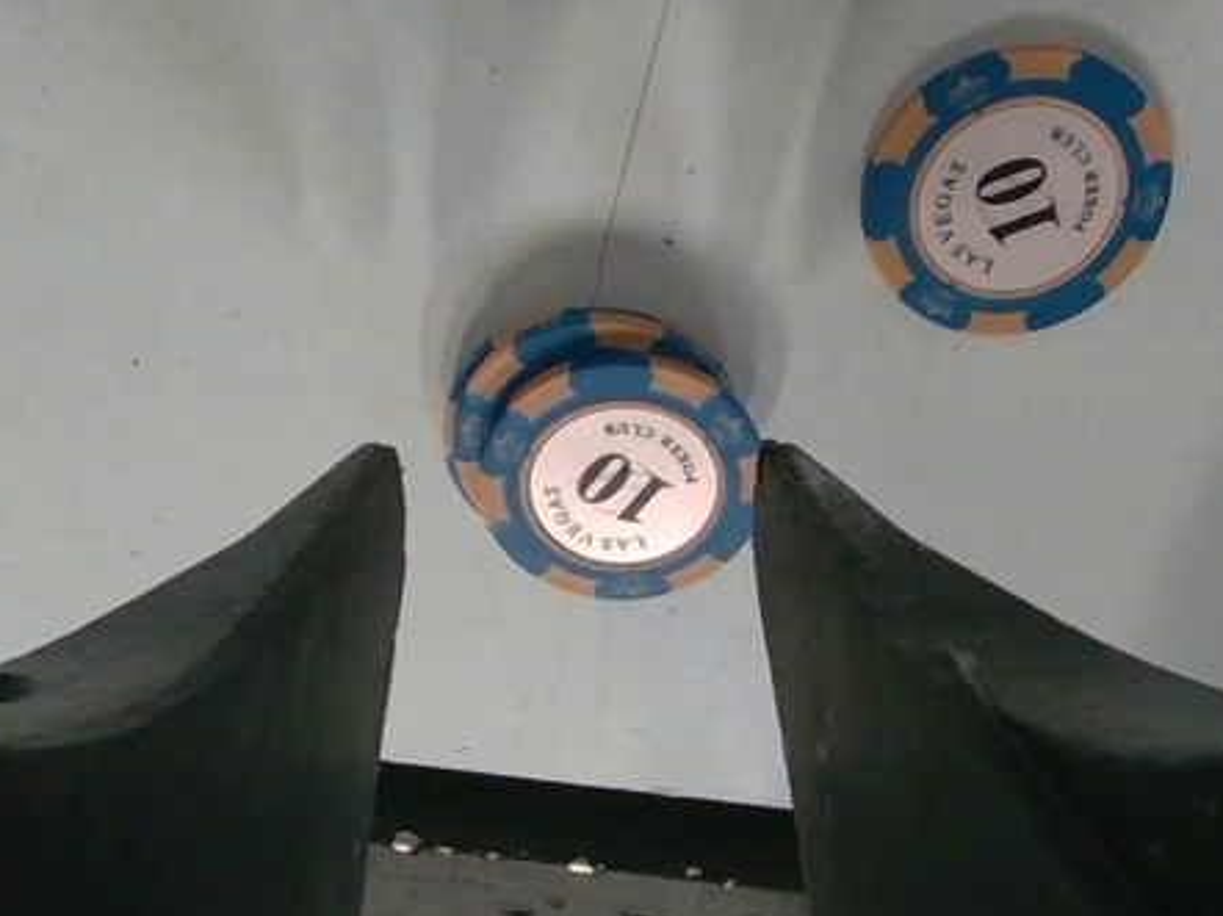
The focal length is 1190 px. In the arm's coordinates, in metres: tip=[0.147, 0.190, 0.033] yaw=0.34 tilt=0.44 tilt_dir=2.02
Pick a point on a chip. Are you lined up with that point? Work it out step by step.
Chip: at (1016, 189)
Spot straight below the gripper: (583, 425)
Offset right in the picture ≈ 0.056 m
Offset up in the picture ≈ 0.029 m
Picture right, in the arm's axes = (cos(yaw), sin(yaw)) = (cos(0.34), sin(0.34)) = (0.943, 0.333)
Picture up, in the arm's axes = (-sin(yaw), cos(yaw)) = (-0.333, 0.943)
Move = offset right × picture right + offset up × picture up = 0.056 × (0.943, 0.333) + 0.029 × (-0.333, 0.943) = (0.043, 0.046) m
Goal = tip + move = (0.147, 0.190) + (0.043, 0.046) = (0.190, 0.236) m
Distance to move = √(0.043² + 0.046²) = 0.063 m
Lined up (within 0.02 m)? 0.063 ≥ 0.02, so no
